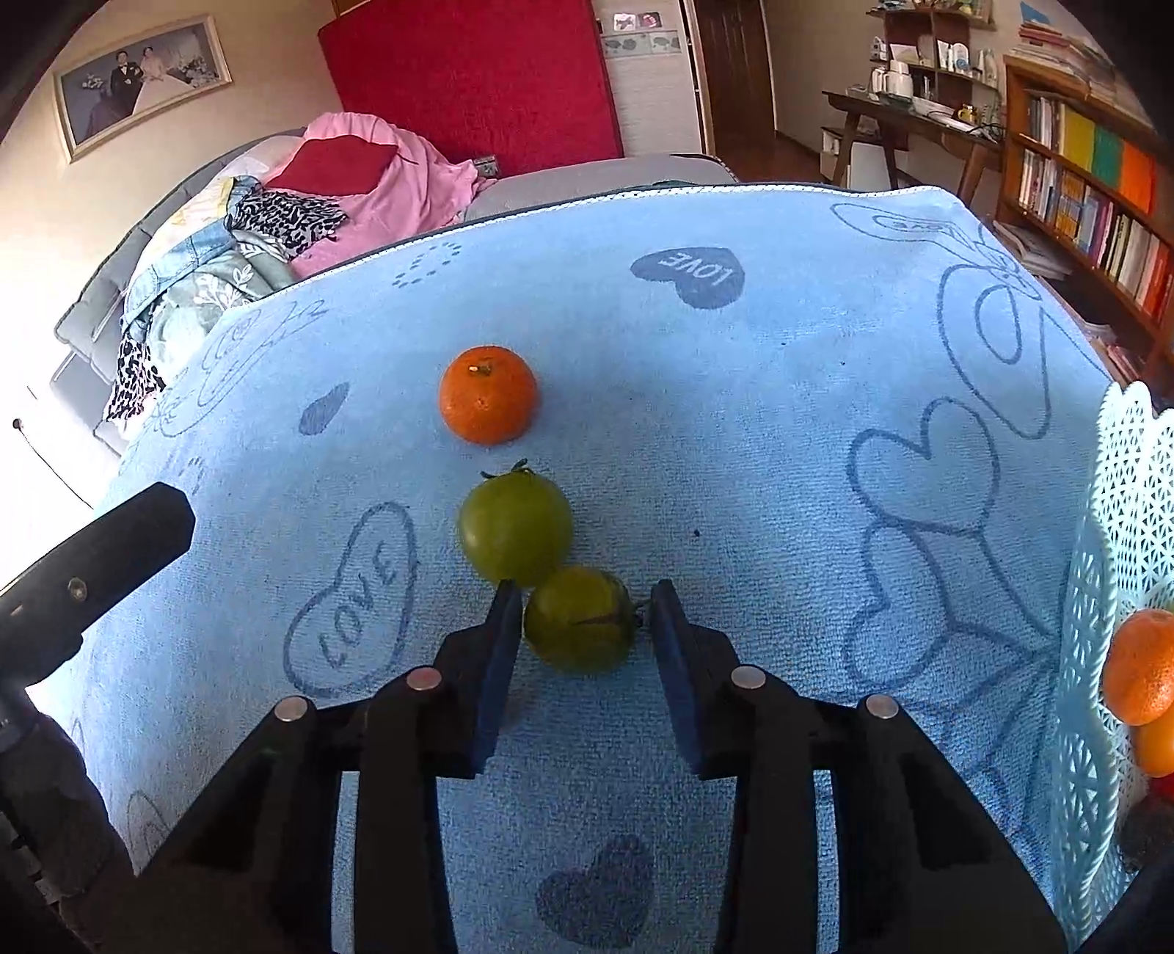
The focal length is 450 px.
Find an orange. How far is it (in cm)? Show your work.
Location: (486, 389)
Opposite edges: (488, 346), (488, 445)
Span in pixels = 445 - 346 = 99 px
Actual span ≈ 3.8 cm
Depth = focal length * actual span / span in pixels = 450 * 3.8 / 99 = 17.3 cm
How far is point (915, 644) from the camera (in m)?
0.101
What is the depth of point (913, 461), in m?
0.134
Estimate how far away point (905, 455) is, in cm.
13.6
